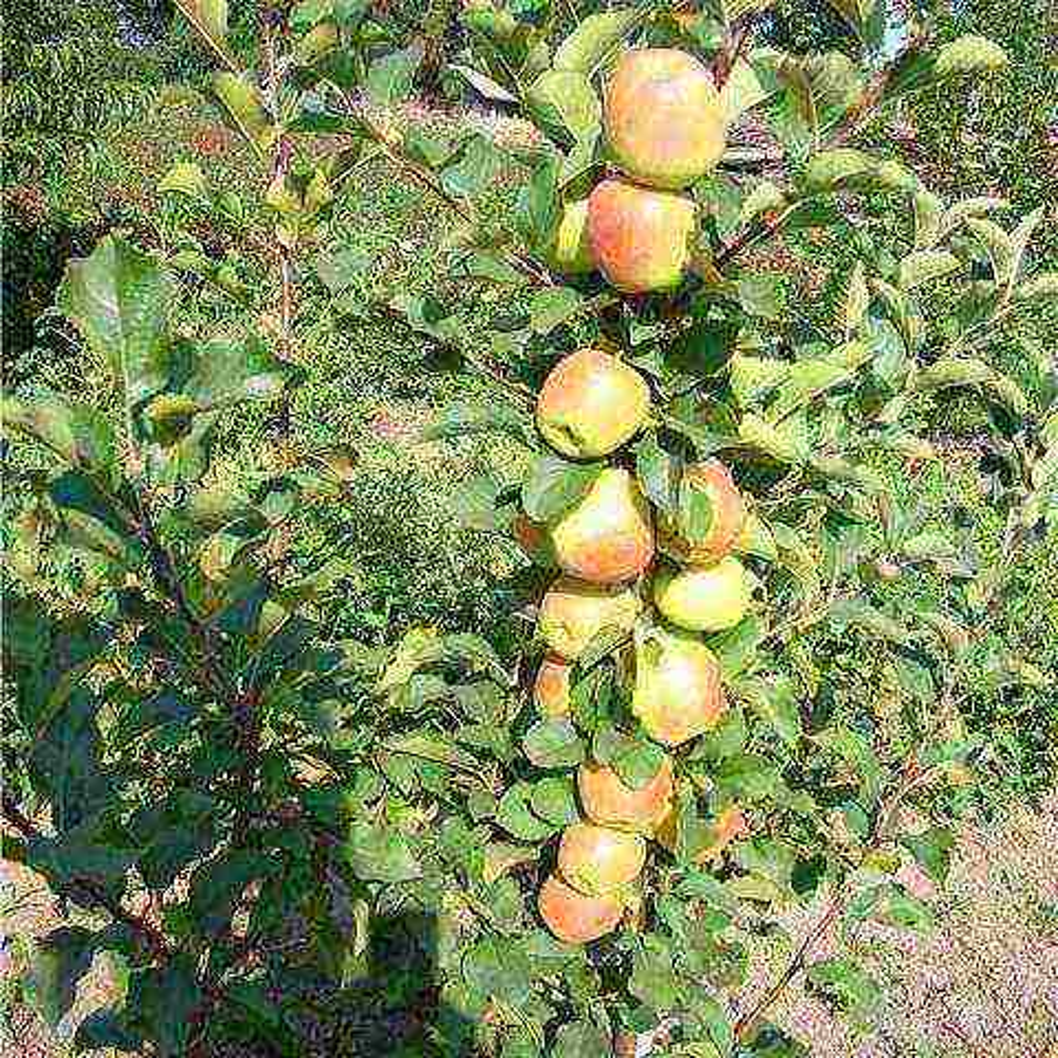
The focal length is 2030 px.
How far away from the viewer does the ripe apple at pixel 664,117 sit?
1104 millimetres.
How far away from the viewer does the fruit cluster at pixel 616,505 sit?
1240 millimetres.
How far away from the viewer does the green leaf at pixel 122,314 sit?
1052 millimetres.
How far away from the viewer does the surface at 646,93 sit?
1104 millimetres.
How far away from the viewer does the surface at 679,261 sit?
1146 millimetres.
How far away from the viewer does the surface at 704,144 sit?
1127 millimetres.
what's the real distance the green leaf at pixel 122,314 to the fruit cluster at pixel 616,505
338 millimetres.
What's the camera depth reading for the surface at 591,646?
1269 millimetres.
